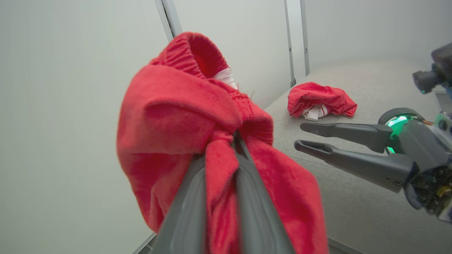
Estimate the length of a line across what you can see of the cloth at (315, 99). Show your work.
Actual size: about 18.0 cm
Opposite edges: (288, 99), (351, 99)
Size in the image = 351 - 288 = 63 px
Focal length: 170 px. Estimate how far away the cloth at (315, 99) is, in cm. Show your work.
Depth = focal length * actual size / size in the image = 170 * 18.0 / 63 = 48.6 cm
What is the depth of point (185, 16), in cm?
68.7
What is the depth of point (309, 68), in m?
1.299
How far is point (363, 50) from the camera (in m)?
1.003
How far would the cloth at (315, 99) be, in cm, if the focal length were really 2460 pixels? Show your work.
Depth = focal length * actual size / size in the image = 2460 * 18.0 / 63 = 702.9 cm
